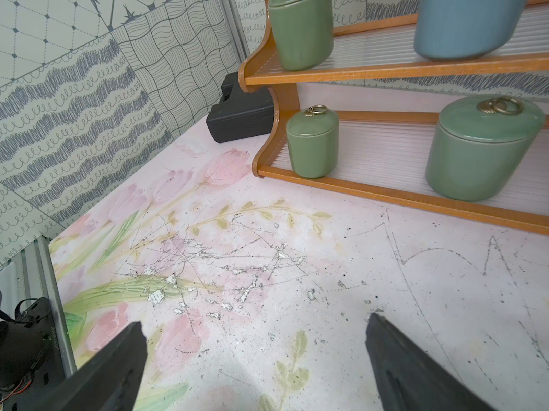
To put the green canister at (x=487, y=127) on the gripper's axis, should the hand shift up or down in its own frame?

Up.

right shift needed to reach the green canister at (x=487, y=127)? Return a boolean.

True

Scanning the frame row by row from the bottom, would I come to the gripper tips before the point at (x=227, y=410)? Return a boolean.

False.

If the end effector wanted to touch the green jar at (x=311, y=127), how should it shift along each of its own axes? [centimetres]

7.5 centimeters to the right, then 3.1 centimeters up, then 26.1 centimeters forward.

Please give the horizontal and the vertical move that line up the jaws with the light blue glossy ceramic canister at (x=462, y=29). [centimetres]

17.5 centimeters to the right, then 12.2 centimeters up.

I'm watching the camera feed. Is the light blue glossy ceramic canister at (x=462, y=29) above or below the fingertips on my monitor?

Above.

